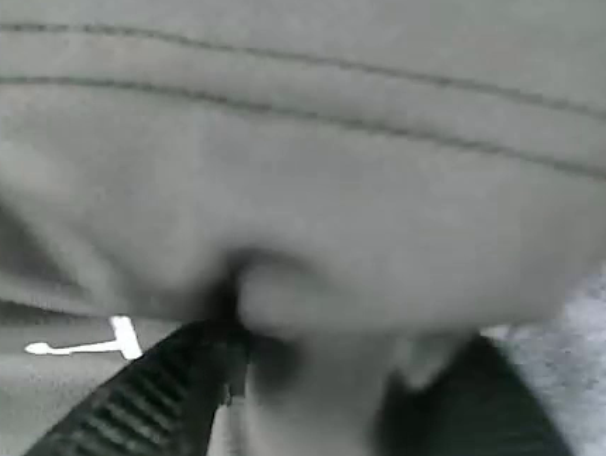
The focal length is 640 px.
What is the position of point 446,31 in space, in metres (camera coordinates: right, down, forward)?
(0.020, -0.028, 0.093)

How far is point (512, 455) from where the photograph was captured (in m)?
0.090

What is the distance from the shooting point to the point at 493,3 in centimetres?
9.2

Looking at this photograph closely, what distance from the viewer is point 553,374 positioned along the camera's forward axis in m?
0.123

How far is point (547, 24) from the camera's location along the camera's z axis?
0.304 feet

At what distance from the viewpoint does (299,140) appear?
100 mm

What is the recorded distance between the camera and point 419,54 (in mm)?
94

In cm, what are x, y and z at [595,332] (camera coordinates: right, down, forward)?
(5.3, 1.9, 11.9)

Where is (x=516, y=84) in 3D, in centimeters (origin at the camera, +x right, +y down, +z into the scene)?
(3.1, -2.1, 9.5)

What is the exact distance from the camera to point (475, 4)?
92 mm

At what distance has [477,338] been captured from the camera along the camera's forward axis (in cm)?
11.6

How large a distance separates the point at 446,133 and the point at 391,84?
1.1cm

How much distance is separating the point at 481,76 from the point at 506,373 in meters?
0.048

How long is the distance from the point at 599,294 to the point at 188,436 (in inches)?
2.94

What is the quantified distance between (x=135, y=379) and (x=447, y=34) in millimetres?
72

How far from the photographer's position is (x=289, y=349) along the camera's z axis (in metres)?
0.120
